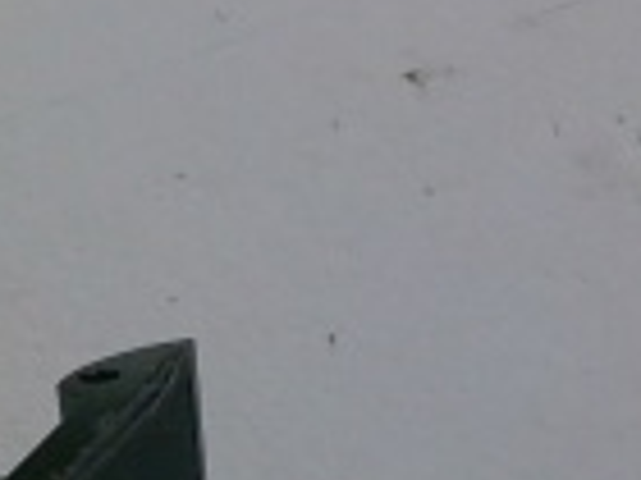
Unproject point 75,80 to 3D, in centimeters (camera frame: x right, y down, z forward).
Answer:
(-5.8, -3.8, 25.5)

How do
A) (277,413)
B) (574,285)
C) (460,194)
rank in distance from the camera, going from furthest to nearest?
(460,194), (574,285), (277,413)

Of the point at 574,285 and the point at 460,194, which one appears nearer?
the point at 574,285

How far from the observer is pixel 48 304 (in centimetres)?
19.8

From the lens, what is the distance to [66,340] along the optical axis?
190 mm

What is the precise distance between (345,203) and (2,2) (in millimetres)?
123

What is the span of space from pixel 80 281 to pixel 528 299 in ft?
0.29

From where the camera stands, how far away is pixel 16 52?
10.40 inches

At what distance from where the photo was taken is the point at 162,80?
25.4 cm

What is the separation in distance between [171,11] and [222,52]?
0.081 feet

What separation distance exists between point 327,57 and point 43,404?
12.2cm

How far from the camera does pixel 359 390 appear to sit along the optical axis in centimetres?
17.8

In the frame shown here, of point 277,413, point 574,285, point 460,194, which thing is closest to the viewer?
point 277,413

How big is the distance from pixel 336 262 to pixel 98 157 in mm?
64

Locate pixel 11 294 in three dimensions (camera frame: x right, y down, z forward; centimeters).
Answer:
(-5.8, 1.1, 20.0)

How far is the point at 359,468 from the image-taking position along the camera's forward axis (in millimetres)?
165

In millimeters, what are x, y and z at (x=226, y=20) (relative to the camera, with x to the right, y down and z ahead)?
(-23, -57, 274)

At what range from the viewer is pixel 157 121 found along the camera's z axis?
0.791 ft

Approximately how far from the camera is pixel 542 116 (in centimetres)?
23.9

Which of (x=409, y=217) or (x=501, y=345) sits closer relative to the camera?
(x=501, y=345)

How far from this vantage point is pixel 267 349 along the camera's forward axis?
18.6 centimetres

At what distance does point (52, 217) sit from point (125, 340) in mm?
41
